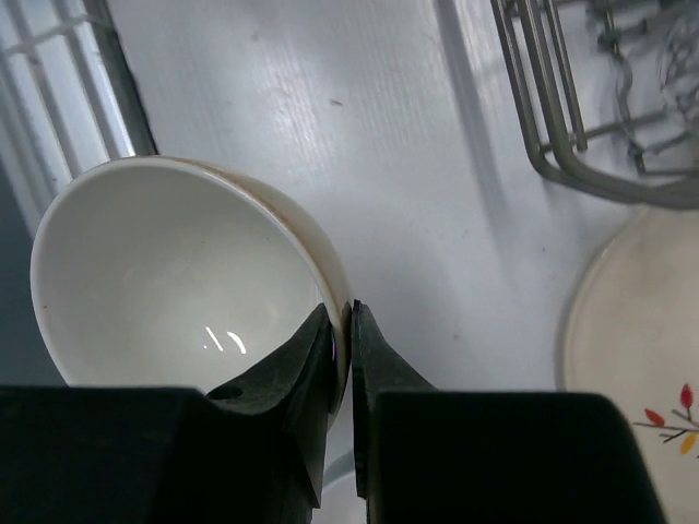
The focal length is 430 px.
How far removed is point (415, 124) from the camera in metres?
0.23

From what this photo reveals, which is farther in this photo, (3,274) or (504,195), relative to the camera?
(3,274)

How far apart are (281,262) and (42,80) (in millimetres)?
212

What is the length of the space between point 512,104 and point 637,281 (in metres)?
0.11

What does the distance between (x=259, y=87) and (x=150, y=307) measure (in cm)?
13.6

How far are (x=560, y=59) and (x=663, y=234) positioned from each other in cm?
10.2

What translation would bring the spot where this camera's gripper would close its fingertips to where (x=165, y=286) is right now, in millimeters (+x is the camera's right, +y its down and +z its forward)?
(-76, -7, 30)

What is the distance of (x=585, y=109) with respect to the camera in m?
0.22

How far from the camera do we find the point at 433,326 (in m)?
0.25

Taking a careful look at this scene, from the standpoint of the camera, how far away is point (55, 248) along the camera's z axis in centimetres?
14.5

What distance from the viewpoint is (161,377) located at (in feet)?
0.58

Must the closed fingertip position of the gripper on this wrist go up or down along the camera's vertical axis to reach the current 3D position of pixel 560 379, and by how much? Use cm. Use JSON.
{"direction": "down", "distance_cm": 4.8}

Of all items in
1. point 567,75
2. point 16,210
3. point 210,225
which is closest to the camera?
point 210,225

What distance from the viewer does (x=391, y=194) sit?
9.38 inches

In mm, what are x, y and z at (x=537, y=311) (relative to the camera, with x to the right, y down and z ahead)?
(99, 29, 235)

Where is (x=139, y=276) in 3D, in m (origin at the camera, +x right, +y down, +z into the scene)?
(-0.088, 0.007, 0.172)

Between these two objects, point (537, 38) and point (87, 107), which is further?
point (87, 107)

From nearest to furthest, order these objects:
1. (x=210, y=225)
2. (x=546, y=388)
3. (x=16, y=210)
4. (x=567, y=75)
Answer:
(x=210, y=225) < (x=567, y=75) < (x=546, y=388) < (x=16, y=210)

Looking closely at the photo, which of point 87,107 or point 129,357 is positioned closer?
point 129,357

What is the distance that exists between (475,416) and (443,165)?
212 millimetres

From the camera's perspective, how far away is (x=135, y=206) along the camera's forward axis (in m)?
0.15

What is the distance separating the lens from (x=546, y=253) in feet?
0.76

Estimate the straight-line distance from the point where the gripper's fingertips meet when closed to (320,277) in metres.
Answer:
0.03

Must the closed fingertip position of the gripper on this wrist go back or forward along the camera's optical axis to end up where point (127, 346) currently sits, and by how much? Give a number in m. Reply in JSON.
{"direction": "forward", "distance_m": 0.023}

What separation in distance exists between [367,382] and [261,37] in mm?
221

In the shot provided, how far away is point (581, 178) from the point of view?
13.8cm

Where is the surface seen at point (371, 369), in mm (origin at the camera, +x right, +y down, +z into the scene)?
(3, 22, 87)
